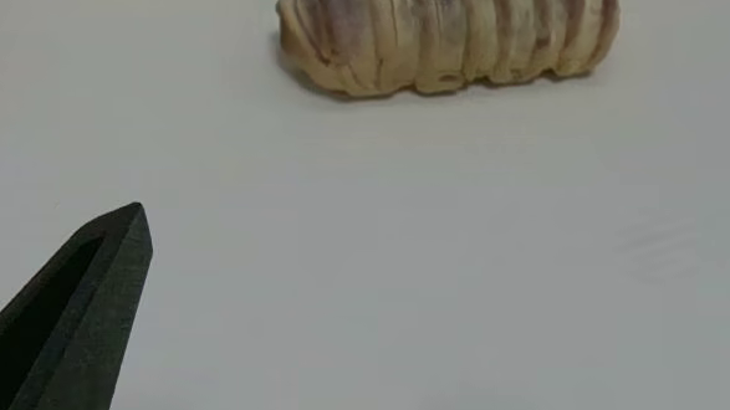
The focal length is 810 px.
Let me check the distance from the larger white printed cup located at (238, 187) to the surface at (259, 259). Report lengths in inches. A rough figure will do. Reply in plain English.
This image doesn't seem to have a larger white printed cup in it.
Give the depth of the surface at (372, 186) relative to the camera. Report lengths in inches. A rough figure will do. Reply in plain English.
Roughly 13 in.
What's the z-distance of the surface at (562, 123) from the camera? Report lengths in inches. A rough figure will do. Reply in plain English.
The depth is 14 in.
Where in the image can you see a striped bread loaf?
(449, 19)
